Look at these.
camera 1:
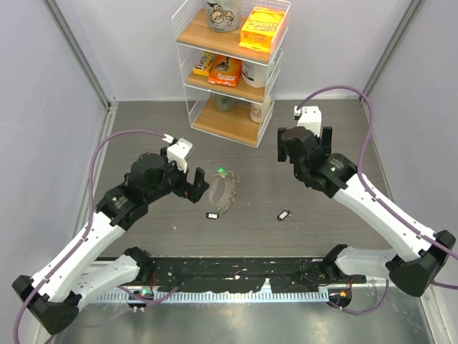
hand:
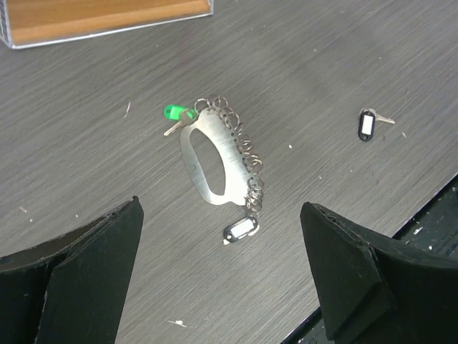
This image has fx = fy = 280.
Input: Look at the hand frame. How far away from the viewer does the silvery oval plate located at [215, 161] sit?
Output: 0.394 m.
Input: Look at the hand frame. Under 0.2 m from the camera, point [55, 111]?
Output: No.
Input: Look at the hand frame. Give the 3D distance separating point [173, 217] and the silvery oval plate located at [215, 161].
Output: 0.095 m.
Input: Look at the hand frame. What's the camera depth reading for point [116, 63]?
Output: 0.413 m.
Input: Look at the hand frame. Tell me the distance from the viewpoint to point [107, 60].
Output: 0.412 m.
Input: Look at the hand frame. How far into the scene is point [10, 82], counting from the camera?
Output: 0.390 m.
